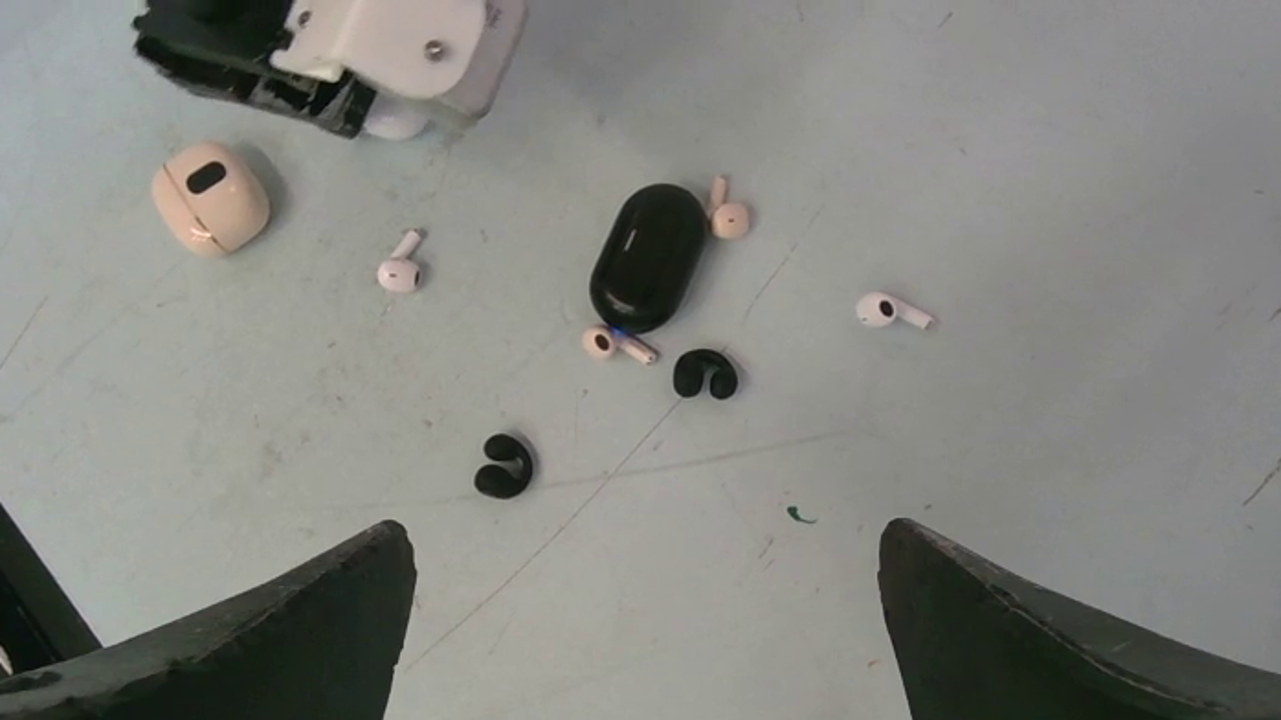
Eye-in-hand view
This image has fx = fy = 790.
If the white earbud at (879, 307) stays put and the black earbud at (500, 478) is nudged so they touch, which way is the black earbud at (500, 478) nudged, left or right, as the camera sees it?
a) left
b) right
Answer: b
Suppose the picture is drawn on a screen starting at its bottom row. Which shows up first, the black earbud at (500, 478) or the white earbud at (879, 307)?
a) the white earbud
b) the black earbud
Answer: b
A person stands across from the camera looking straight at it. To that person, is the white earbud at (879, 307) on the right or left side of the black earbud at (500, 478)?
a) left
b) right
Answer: a
